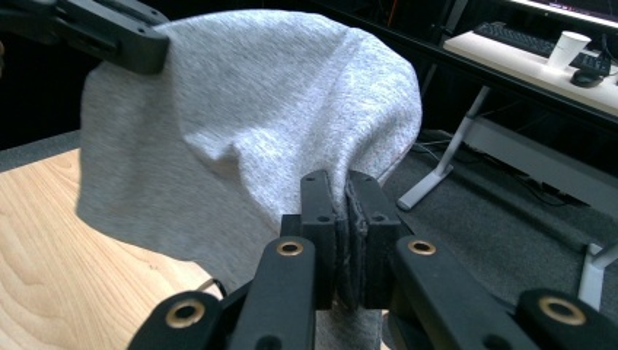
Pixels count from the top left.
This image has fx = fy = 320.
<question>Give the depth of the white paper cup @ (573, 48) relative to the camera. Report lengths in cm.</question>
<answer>93.1cm.</answer>
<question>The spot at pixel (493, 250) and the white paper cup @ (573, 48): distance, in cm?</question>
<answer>83.6cm.</answer>
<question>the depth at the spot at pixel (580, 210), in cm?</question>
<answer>168.8cm.</answer>
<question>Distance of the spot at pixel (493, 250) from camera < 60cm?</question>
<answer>Nope.</answer>
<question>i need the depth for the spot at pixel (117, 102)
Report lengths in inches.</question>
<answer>6.9in.</answer>
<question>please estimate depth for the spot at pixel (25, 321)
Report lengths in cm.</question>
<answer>32.6cm.</answer>
